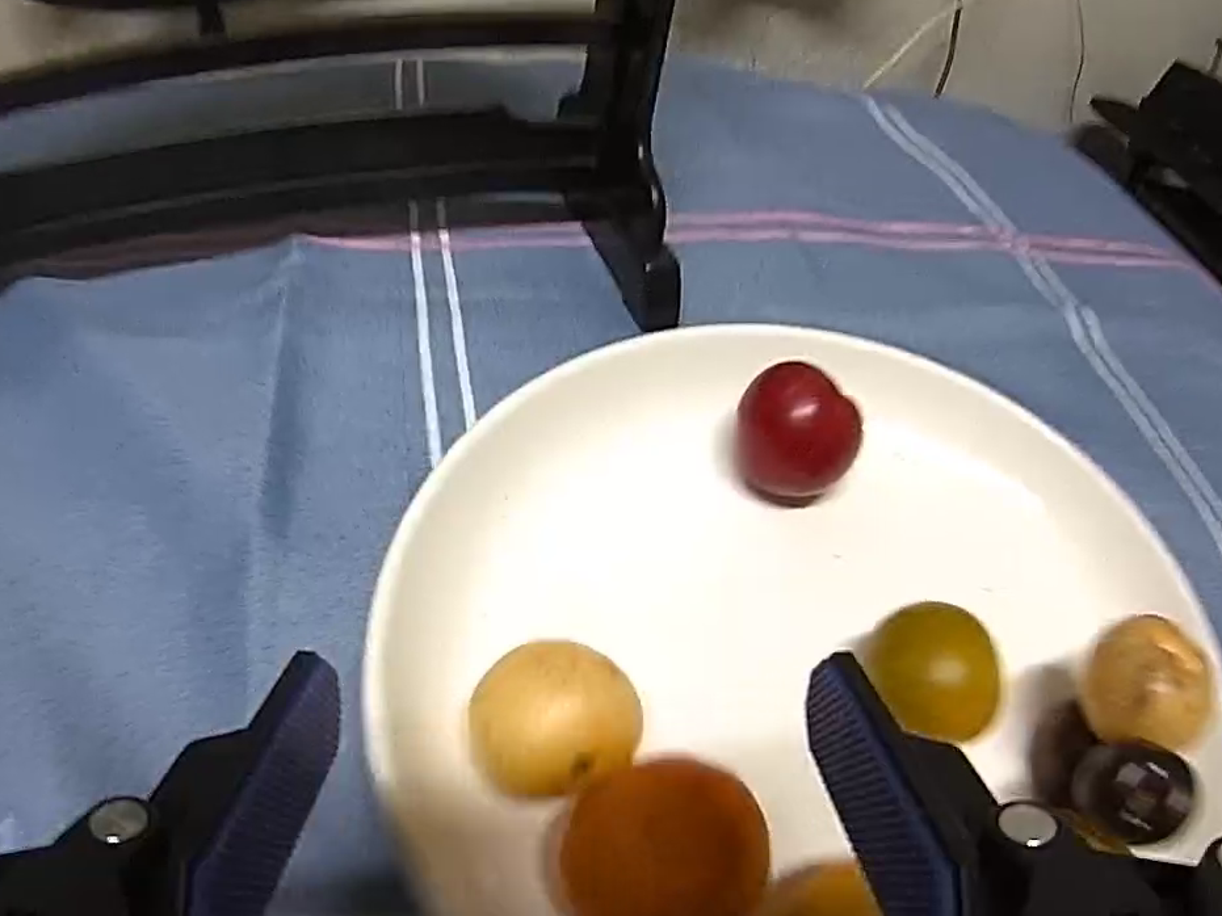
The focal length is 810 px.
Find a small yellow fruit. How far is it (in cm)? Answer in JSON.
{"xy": [551, 717], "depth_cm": 16.8}
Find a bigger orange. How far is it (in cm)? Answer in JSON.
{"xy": [660, 853], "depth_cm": 14.4}
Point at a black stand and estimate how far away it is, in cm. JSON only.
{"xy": [587, 160], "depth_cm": 34.1}
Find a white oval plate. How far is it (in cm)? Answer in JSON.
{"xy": [595, 515], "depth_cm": 23.9}
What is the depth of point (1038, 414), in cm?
30.2
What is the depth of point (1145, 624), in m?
0.172
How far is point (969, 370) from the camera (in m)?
0.317
